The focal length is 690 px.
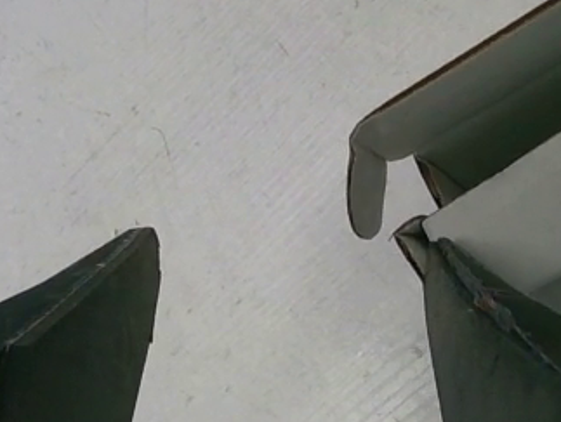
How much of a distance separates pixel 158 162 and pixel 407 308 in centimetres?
13.1

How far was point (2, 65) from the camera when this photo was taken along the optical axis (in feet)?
1.23

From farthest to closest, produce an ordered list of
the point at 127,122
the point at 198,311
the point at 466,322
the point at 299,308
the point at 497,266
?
the point at 127,122 > the point at 198,311 > the point at 299,308 > the point at 497,266 > the point at 466,322

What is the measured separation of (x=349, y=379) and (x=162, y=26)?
0.600ft

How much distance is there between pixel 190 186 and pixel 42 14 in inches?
5.88

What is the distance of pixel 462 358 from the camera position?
111mm

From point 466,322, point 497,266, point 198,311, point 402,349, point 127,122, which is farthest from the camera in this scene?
point 127,122

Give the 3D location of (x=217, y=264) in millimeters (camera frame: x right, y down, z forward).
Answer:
(-25, 21, 277)

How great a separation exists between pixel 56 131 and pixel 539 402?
1.009 feet

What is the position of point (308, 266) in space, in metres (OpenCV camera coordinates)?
(0.011, 0.020, 0.256)

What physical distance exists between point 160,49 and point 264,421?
0.562 feet

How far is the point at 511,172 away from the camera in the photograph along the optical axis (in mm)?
138

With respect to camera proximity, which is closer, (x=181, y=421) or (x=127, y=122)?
(x=181, y=421)

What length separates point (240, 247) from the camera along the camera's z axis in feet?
0.90

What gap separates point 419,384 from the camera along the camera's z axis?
0.23 meters

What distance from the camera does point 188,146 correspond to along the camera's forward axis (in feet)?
0.97

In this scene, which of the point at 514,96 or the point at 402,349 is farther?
the point at 402,349

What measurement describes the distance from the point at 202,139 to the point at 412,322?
0.12 metres

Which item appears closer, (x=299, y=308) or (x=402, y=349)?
(x=402, y=349)

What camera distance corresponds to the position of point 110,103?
1.070 ft

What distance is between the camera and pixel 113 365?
12.2 centimetres

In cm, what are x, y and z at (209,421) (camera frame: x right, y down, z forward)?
(-2.7, 8.0, 26.5)

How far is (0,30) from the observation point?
1.251 ft
